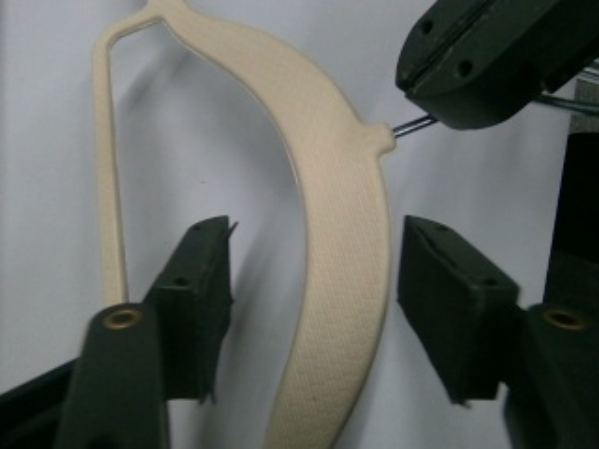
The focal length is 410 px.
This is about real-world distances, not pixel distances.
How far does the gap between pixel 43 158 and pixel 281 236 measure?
0.087 meters

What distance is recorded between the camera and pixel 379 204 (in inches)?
3.53

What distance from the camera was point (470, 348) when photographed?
6.9 cm

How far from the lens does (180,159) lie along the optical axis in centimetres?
13.6

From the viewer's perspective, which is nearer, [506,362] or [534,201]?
[506,362]

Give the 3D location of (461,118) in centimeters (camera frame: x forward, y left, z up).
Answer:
(8.7, -3.4, 2.2)

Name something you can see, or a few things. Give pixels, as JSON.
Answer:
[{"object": "metal hook wire", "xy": [412, 124]}, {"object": "curved shoulder", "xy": [339, 232]}]

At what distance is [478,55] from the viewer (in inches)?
3.07

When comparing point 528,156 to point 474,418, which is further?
point 528,156

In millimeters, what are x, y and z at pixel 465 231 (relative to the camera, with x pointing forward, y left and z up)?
(131, -52, -2)

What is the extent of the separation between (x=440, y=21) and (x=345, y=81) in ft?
0.232

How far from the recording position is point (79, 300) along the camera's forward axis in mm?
115

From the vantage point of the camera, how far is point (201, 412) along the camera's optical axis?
0.346ft

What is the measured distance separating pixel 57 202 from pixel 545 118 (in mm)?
171

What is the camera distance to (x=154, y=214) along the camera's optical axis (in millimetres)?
127

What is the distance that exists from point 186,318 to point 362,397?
6.1cm

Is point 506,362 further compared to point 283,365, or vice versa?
point 283,365

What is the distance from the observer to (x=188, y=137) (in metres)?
0.140
